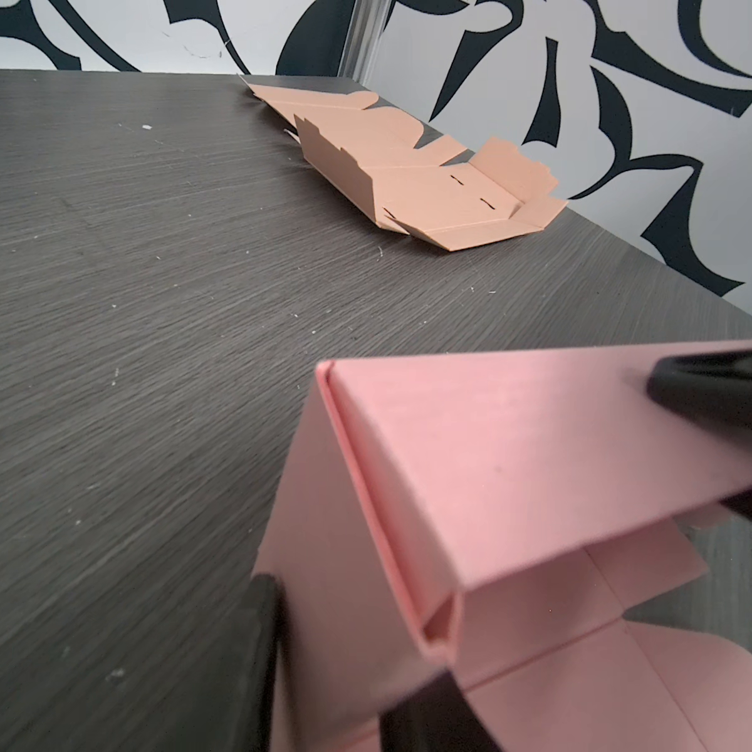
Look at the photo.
1. You're looking through the wrist camera. How would you move to aim straight at the paper box seen at column 488, row 487?
1) 0.9 inches to the right, 1.8 inches up
2) 0.9 inches to the right, 1.8 inches down
3) 0.9 inches to the left, 1.8 inches up
4) 0.9 inches to the left, 1.8 inches down
1)
